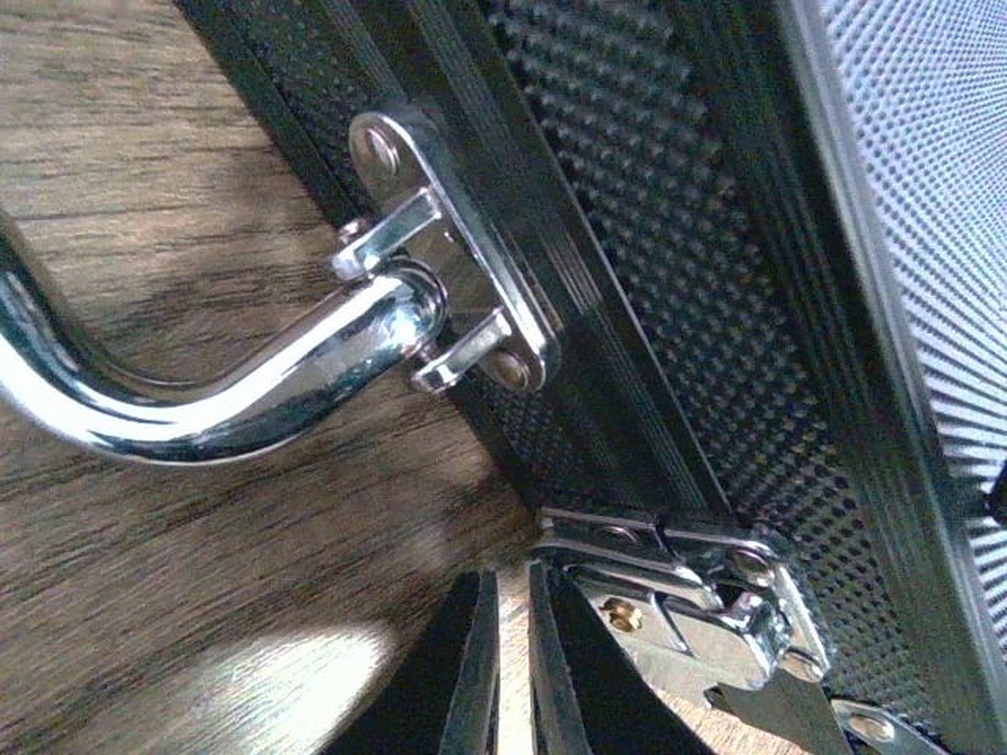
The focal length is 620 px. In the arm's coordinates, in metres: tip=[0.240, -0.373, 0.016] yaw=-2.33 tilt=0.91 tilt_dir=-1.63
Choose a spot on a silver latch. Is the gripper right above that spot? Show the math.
Silver latch: pixel (704, 609)
Going straight down, the gripper lands at: (513, 607)
Gap right in the image ≈ 0.003 m
Gap up in the image ≈ 0.004 m
Image right, in the arm's axes = (cos(yaw), sin(yaw)) = (cos(-2.33), sin(-2.33)) = (-0.688, -0.725)
Image up, in the arm's axes = (-sin(yaw), cos(yaw)) = (0.725, -0.688)
Move = gap right × image right + gap up × image up = 0.003 × (-0.688, -0.725) + 0.004 × (0.725, -0.688) = (0.001, -0.005) m
Target = tip + move = (0.240, -0.373) + (0.001, -0.005) = (0.241, -0.378) m
Length of the move = √(0.001² + (-0.005)²) = 0.005 m
Lined up (within 0.02 m)? 0.005 < 0.02, so yes
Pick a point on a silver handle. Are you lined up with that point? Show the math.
Silver handle: pixel (60, 378)
Going straight down, the gripper lands at: (513, 607)
Gap right in the image ≈ -0.059 m
Gap up in the image ≈ 0.031 m
Image right, in the arm's axes = (cos(yaw), sin(yaw)) = (cos(-2.33), sin(-2.33)) = (-0.688, -0.725)
Image up, in the arm's axes = (-sin(yaw), cos(yaw)) = (0.725, -0.688)
Move = gap right × image right + gap up × image up = -0.059 × (-0.688, -0.725) + 0.031 × (0.725, -0.688) = (0.063, 0.021) m
Target = tip + move = (0.240, -0.373) + (0.063, 0.021) = (0.303, -0.352) m
Length of the move = √(0.063² + 0.021²) = 0.066 m
Lined up (within 0.02 m)? 0.066 ≥ 0.02, so no
